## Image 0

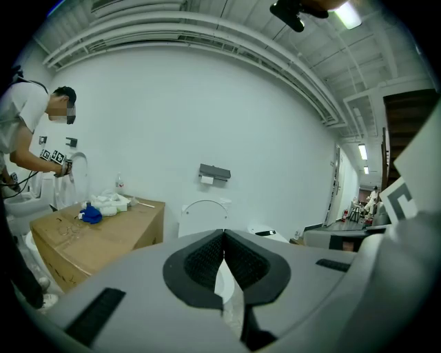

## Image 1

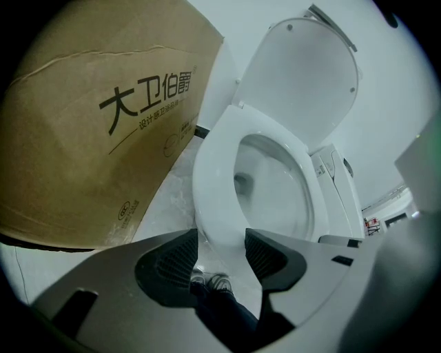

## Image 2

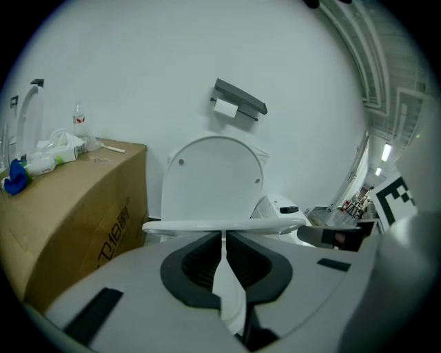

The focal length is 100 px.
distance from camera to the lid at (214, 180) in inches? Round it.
About 13 inches.
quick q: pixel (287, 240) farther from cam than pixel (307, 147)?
No.
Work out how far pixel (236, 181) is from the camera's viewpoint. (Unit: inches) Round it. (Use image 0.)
About 42 inches.
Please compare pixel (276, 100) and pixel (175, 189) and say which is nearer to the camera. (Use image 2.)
Pixel (175, 189).
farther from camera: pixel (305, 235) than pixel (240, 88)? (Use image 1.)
No.
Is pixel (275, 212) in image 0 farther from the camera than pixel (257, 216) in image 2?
Yes.
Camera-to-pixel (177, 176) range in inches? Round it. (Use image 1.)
About 22 inches.
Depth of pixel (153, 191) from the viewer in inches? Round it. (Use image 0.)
About 34 inches.
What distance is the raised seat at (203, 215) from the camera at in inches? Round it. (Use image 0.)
About 28 inches.
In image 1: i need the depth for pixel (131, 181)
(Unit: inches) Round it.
About 9 inches.
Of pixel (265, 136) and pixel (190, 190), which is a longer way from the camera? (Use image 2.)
Pixel (265, 136).
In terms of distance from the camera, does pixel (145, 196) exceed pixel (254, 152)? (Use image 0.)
No.
